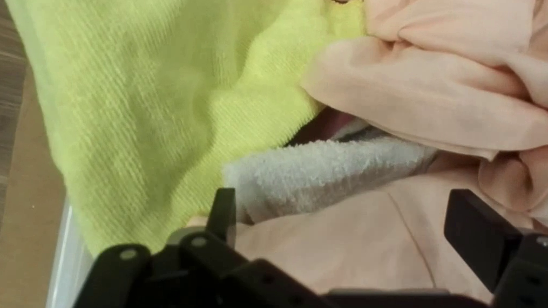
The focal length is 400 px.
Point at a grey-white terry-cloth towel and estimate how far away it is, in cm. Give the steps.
Position in the image: (296, 179)
Endpoints: (321, 140), (341, 199)
Size in the image = sqrt((341 - 321)^2 + (199 - 140)^2) = 62 px
Physical size ≈ 2.8 cm
Depth = focal length * physical size / size in the image = 400 * 2.8 / 62 = 18.1 cm
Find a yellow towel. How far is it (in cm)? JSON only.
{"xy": [173, 36], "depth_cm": 14.7}
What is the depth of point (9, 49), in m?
0.505
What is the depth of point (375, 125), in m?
0.171
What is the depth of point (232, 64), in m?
0.184
